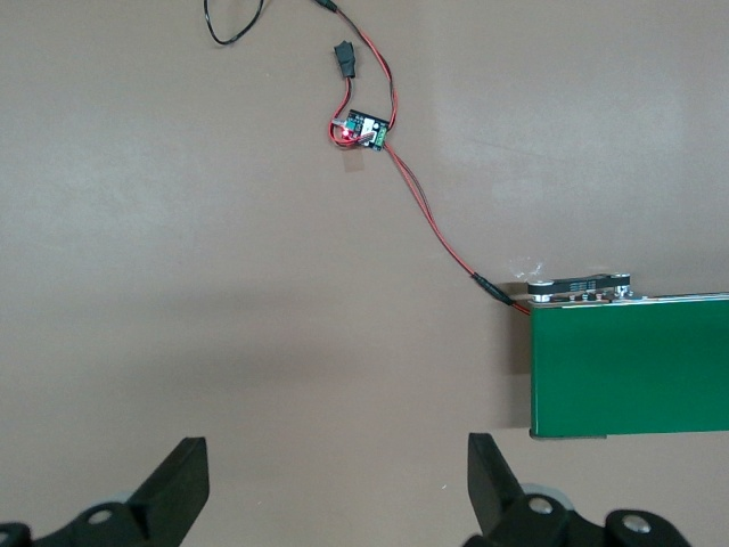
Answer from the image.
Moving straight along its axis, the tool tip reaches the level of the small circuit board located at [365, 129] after 0.368 m.
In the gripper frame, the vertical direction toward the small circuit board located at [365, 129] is up.
